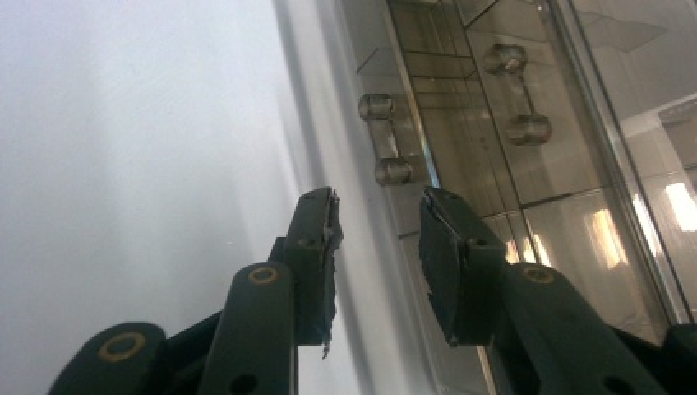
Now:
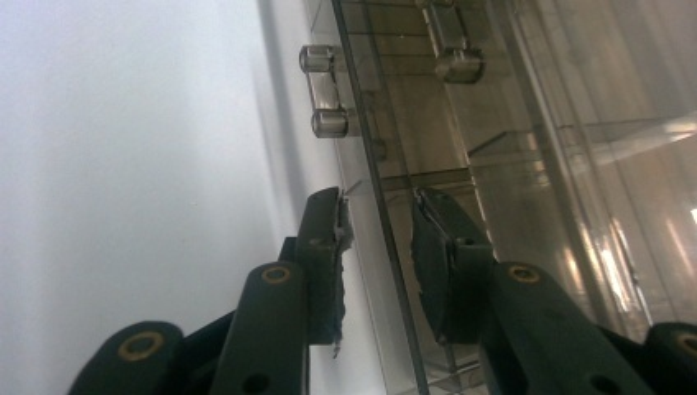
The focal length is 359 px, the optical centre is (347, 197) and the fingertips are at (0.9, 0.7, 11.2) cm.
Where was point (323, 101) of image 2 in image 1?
[386, 150]
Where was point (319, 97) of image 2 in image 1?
[383, 147]
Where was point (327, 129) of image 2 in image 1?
[392, 178]
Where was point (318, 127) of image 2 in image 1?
[384, 177]
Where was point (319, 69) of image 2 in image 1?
[380, 118]
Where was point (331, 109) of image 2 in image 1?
[394, 158]
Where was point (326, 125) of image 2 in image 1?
[392, 175]
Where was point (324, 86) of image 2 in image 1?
[386, 135]
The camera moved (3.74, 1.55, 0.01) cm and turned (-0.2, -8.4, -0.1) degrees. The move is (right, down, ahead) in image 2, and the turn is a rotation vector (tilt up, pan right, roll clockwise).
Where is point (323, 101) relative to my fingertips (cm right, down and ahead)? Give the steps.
Match in image 1: (386, 150)
Lens distortion: small
Without the rotation = (386, 150) rotated by (0.2, 8.4, 0.1) degrees = (441, 148)
Disparity in x = 441 - 323 = 118 px
Pixels from centre = 441 - 347 = 94 px
Depth = (focal length · move right - pixels from centre · move ahead) / disparity = (359 · 3.74 - 94 · 0.01) / 118 = (1342.66 - 0.94) / 118 = 1341.72 / 118 = 11.4 cm
Right of the camera = (x - centre x) · depth / focal length = (323 - 347) · 11.4 / 359 = -0.8 cm
Down from the camera = (y - centre y) · depth / focal length = (101 - 197) · 11.4 / 359 = -3.0 cm
From the fingertips = (right, down, depth) - fingertips = (-0.8, -3.0, 11.4) - (0.9, 0.7, 11.2) = (-1.7, -3.7, 0.2) cm
Between the fingers? no
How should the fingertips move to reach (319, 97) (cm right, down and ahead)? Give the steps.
Match in image 1: (383, 147)
Lens distortion: small
Without the rotation = (383, 147) rotated by (0.2, 8.4, 0.1) degrees = (437, 145)
Disparity in x = 437 - 319 = 118 px
Pixels from centre = 437 - 347 = 90 px
Depth = (focal length · move right - pixels from centre · move ahead) / disparity = (359 · 3.74 - 90 · 0.01) / 118 = (1342.66 - 0.9) / 118 = 1341.76 / 118 = 11.4 cm
Right of the camera = (x - centre x) · depth / focal length = (319 - 347) · 11.4 / 359 = -0.9 cm
Down from the camera = (y - centre y) · depth / focal length = (97 - 197) · 11.4 / 359 = -3.2 cm
From the fingertips = (right, down, depth) - fingertips = (-0.9, -3.2, 11.4) - (0.9, 0.7, 11.2) = (-1.8, -3.9, 0.2) cm
Between the fingers? no
